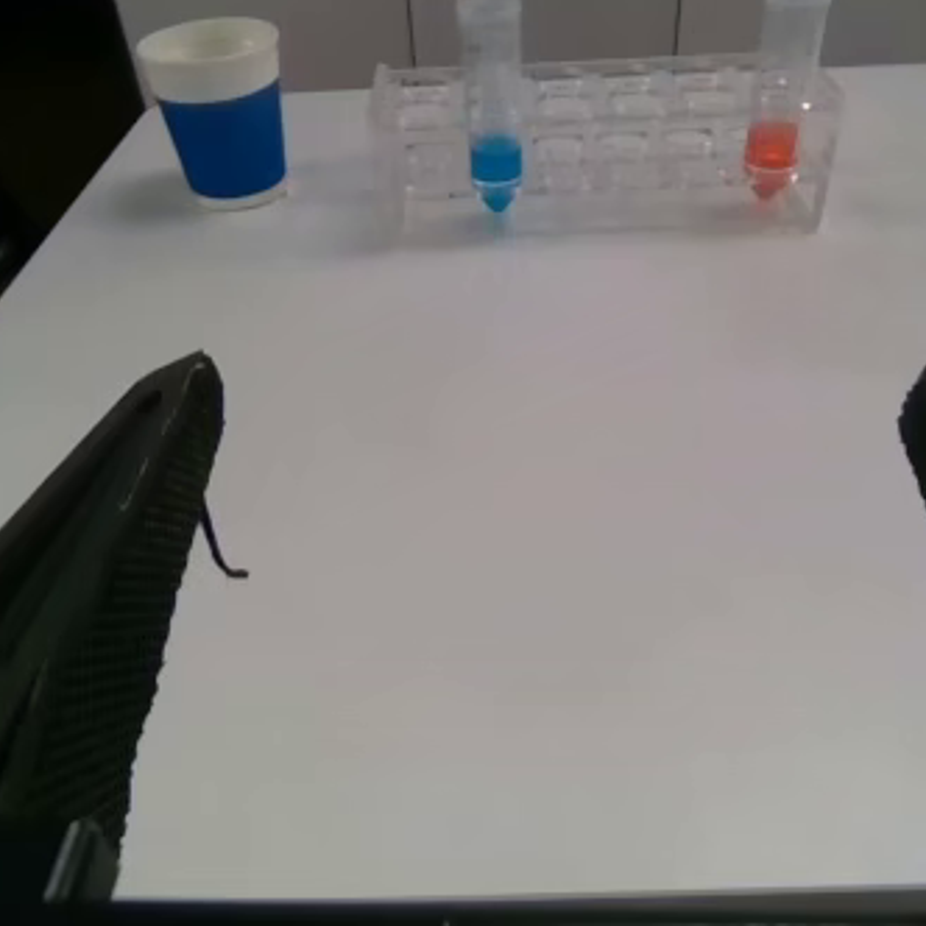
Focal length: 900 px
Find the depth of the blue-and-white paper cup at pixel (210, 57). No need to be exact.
52 cm
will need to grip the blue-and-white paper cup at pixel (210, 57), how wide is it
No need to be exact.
6 cm
